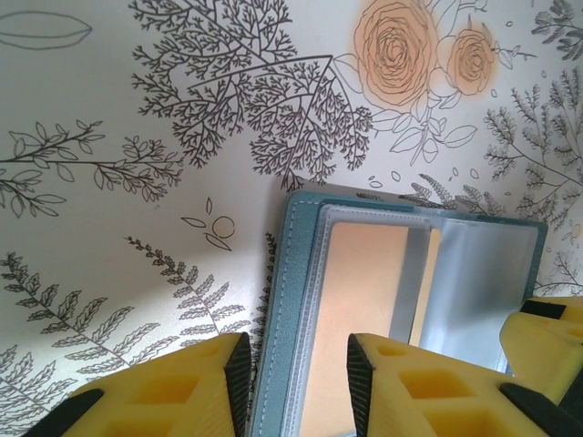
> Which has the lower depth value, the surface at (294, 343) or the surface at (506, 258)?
surface at (294, 343)
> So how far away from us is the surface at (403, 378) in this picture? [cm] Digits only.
6.7
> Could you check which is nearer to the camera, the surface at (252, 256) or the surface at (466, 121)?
surface at (252, 256)
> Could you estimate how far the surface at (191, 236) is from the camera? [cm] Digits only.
11.0
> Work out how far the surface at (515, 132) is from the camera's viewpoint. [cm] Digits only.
17.2
